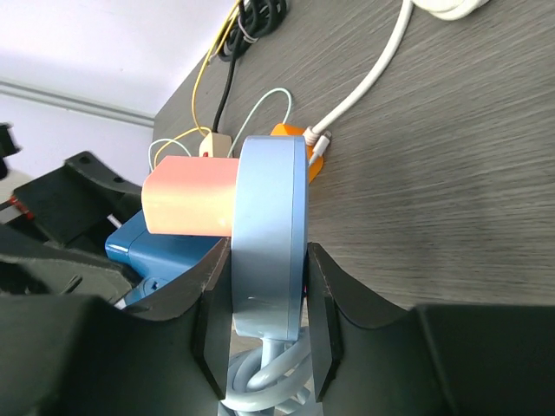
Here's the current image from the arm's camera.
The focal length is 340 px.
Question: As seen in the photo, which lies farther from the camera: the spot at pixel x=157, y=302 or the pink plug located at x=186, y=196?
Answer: the pink plug located at x=186, y=196

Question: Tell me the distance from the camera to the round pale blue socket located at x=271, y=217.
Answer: 12.6 cm

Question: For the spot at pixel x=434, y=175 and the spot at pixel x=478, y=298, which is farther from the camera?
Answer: the spot at pixel x=434, y=175

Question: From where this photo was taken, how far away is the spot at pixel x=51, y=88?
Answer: 76.8 cm

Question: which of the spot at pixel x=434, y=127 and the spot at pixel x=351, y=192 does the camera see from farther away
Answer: the spot at pixel x=351, y=192

